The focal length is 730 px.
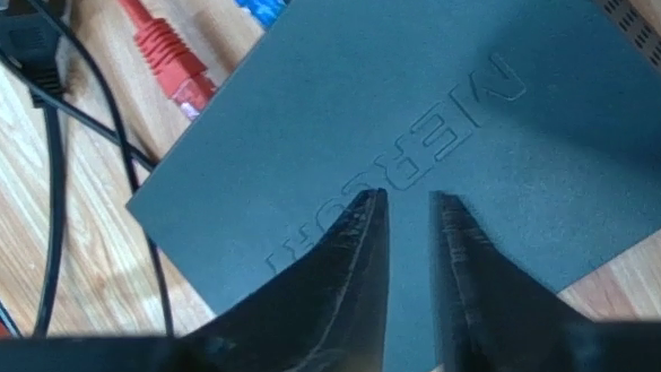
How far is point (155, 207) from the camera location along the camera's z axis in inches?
9.40

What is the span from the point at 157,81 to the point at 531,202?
14.2 centimetres

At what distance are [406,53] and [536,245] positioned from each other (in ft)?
0.184

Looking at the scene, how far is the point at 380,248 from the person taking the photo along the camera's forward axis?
13.1 cm

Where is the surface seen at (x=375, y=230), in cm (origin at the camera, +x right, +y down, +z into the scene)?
(0.8, 0.7, 12.4)

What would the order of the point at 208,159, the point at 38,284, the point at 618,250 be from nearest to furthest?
the point at 618,250, the point at 208,159, the point at 38,284

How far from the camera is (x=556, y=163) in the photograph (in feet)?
0.535

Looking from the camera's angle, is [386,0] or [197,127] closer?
[386,0]

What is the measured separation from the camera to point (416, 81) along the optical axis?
0.174m

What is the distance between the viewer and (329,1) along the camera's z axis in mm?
178

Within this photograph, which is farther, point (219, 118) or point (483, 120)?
point (219, 118)

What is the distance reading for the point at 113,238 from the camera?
0.988ft

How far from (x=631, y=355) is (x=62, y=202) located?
298 mm

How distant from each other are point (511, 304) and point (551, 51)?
0.279 feet

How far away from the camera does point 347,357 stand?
79mm

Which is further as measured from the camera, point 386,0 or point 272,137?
point 272,137

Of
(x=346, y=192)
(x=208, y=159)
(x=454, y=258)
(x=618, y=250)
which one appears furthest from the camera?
(x=208, y=159)

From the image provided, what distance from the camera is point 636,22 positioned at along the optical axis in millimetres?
157

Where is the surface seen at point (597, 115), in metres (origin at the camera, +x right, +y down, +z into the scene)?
(0.059, -0.015, 0.154)

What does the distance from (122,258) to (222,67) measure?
10.3 cm

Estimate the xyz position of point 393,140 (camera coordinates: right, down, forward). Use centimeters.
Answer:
(1.7, -1.2, 18.4)

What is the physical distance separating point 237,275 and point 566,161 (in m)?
0.112

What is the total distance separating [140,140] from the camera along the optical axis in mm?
271
